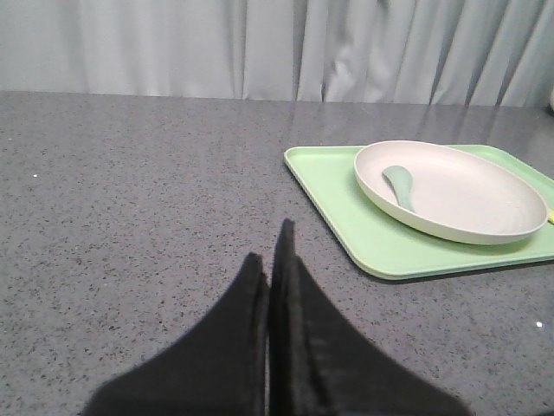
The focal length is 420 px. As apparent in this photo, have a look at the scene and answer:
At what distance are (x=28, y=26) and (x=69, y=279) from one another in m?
0.48

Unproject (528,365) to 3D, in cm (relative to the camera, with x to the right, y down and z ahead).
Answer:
(18.8, 13.2, 32.1)

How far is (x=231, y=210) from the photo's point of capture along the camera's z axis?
17.93 inches

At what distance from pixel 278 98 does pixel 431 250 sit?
471 mm

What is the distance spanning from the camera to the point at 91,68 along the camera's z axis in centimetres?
69.3

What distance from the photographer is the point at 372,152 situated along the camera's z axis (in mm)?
572

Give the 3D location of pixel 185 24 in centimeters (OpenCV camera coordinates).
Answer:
(-15.0, -26.8, 69.8)

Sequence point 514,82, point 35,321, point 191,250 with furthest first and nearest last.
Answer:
1. point 514,82
2. point 191,250
3. point 35,321

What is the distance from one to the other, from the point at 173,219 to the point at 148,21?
15.88 inches

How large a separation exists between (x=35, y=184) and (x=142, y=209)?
0.12 m

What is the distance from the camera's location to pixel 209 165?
0.54m

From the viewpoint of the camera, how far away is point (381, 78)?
861 mm

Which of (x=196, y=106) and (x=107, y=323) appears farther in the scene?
(x=196, y=106)

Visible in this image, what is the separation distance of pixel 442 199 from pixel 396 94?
1.393 feet

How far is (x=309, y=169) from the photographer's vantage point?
559 mm

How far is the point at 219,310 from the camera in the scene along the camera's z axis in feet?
0.27

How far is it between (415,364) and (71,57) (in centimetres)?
65.3

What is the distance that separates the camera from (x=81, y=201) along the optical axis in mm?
436

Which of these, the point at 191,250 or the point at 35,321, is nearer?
the point at 35,321

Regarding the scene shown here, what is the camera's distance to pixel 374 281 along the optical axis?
1.256 ft

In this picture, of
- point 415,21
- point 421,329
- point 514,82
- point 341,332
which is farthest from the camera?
point 514,82

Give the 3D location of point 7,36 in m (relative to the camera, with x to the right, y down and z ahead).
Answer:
(-0.402, -0.226, 0.636)

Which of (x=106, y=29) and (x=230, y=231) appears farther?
(x=106, y=29)
